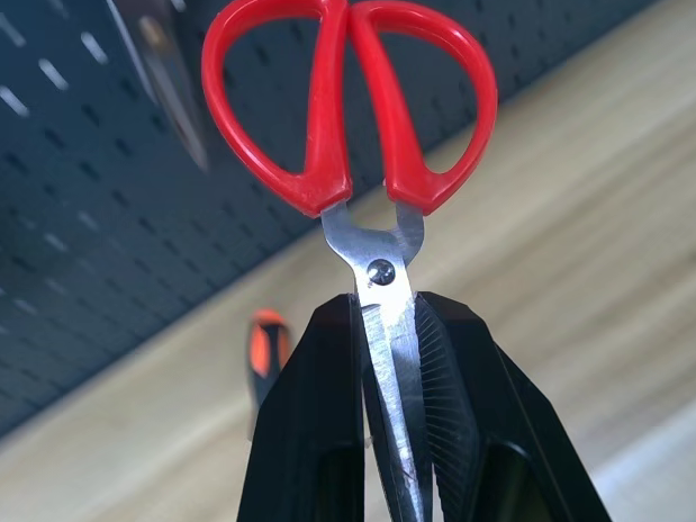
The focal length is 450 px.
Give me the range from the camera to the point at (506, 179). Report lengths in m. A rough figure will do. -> Approximately 0.30 metres
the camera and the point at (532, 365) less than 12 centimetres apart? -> No
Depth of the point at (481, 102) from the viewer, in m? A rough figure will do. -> Approximately 0.11 metres
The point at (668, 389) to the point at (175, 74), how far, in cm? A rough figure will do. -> Approximately 27 centimetres
